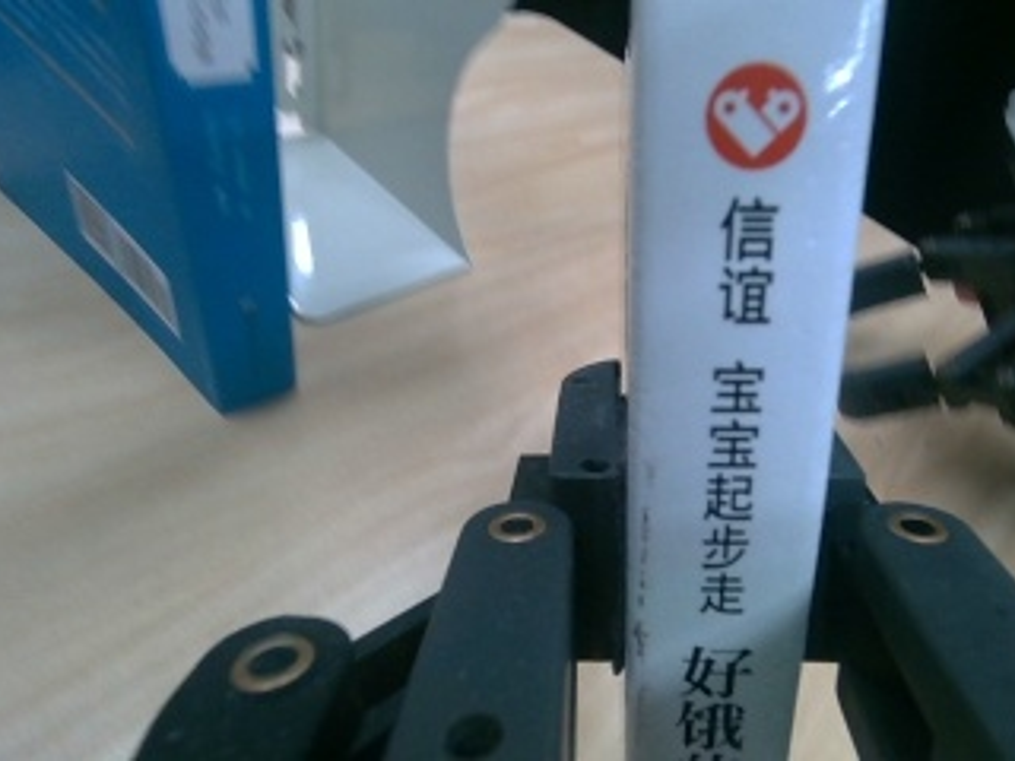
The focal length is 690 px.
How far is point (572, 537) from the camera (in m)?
0.073
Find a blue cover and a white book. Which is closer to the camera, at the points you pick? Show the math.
Blue cover: pixel (118, 87), depth ~ 17.3 cm
White book: pixel (753, 71), depth ~ 5.5 cm
Compare the depths: 5.5 < 17.3
Closer: white book
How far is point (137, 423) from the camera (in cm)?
23.1
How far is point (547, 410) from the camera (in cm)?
28.3
